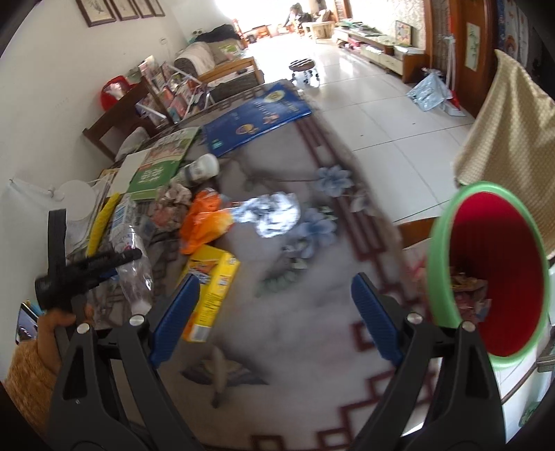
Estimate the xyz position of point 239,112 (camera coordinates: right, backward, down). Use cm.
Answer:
(-9.7, -51.9, -28.0)

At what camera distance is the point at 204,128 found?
53.2 cm

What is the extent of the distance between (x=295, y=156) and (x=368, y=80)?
2288mm

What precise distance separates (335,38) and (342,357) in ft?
15.30

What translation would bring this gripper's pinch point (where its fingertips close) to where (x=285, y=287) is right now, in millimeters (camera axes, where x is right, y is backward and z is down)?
(11, -134, 52)

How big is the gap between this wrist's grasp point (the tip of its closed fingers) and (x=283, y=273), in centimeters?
15.0

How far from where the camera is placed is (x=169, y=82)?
1.26 metres

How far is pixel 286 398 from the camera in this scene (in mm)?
184

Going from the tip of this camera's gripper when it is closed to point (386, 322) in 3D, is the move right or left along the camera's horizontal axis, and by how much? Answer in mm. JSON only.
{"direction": "right", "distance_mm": 44}

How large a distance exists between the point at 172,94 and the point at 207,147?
3.925 ft

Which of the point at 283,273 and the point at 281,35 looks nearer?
the point at 283,273

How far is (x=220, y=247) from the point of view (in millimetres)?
325

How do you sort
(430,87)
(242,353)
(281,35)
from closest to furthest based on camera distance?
(242,353) < (430,87) < (281,35)

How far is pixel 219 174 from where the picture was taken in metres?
0.42

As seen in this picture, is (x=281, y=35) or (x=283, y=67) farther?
(x=281, y=35)

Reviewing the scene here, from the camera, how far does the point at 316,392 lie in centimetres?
18.1

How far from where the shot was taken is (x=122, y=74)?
2.983 feet

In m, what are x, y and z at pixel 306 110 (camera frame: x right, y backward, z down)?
(0.070, -0.443, -0.246)

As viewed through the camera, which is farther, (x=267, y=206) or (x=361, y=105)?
(x=361, y=105)

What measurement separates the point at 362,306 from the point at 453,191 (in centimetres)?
138.8

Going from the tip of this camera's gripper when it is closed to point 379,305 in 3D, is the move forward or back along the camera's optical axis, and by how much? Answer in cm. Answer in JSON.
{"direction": "back", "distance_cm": 4.8}

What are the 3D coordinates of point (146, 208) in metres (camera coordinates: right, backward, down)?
(-0.308, -0.441, -0.022)

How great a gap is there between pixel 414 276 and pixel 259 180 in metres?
0.29

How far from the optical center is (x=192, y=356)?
9.45 inches

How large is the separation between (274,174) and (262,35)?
5882 mm

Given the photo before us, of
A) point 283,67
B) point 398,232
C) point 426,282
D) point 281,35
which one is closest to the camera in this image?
point 426,282

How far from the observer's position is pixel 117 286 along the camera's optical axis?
346mm
